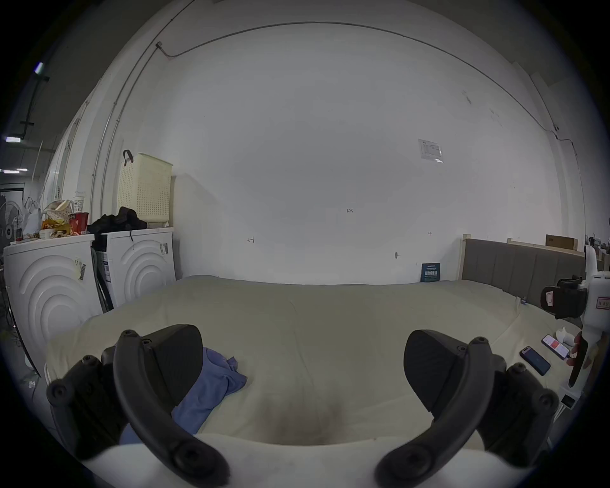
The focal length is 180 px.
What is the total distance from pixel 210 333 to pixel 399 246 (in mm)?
1175

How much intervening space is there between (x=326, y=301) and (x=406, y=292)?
1.607 feet

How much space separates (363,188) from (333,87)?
0.858 metres

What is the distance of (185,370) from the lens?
58mm

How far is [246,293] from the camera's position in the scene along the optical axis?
0.901 m

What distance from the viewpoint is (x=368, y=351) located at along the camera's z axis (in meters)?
0.439

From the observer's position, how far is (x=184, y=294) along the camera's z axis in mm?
782

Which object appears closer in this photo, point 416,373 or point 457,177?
point 416,373

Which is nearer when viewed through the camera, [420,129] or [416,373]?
[416,373]

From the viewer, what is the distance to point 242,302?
774 millimetres

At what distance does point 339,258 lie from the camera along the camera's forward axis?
114.6cm

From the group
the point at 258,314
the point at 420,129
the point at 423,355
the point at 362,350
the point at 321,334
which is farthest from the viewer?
the point at 420,129

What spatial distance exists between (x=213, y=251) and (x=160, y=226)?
17.85 inches

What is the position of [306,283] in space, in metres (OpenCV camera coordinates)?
(0.009, 0.255, 1.170)

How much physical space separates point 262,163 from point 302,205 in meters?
0.406

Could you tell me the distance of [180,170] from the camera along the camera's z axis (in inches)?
45.60

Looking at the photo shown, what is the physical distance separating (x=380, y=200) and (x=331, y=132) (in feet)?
1.881

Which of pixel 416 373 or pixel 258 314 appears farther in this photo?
pixel 258 314

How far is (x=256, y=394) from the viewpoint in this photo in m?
0.286

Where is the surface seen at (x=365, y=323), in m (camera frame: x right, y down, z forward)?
(0.223, 0.293, 0.610)

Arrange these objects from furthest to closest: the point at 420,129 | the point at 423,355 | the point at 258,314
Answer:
the point at 420,129, the point at 258,314, the point at 423,355

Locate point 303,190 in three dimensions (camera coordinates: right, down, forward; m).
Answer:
(-0.010, -0.347, 1.123)

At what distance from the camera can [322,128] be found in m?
1.070
